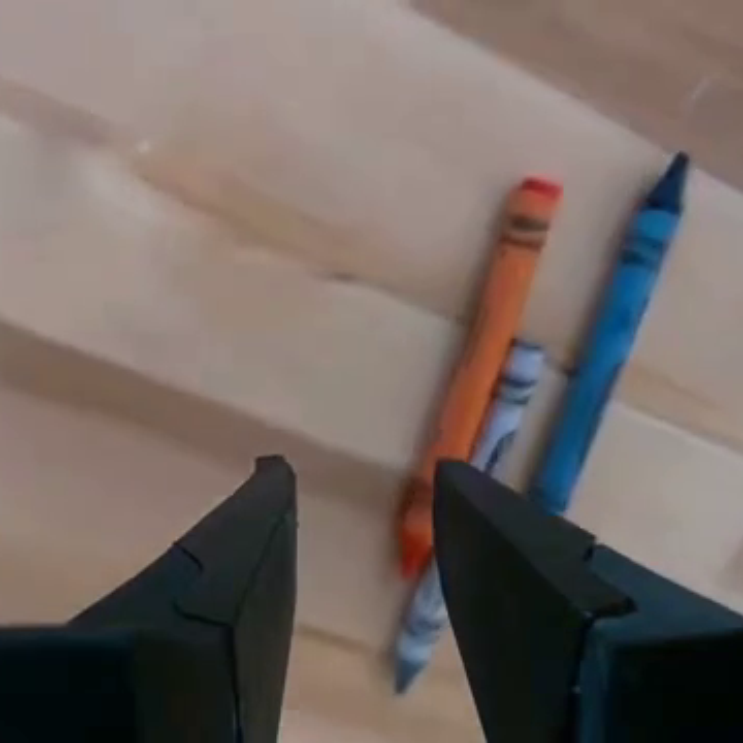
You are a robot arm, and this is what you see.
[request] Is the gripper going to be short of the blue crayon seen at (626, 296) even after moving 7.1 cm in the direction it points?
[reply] no
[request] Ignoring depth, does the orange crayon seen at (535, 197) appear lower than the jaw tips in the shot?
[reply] no
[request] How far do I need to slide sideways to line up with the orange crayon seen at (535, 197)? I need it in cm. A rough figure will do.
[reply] right 4
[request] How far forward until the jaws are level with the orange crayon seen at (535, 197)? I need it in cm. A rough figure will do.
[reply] 5
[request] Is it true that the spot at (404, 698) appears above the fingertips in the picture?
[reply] no
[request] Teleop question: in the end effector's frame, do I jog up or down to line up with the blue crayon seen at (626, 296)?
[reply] up
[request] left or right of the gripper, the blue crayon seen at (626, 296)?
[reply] right
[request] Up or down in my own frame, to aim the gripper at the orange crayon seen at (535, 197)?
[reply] up
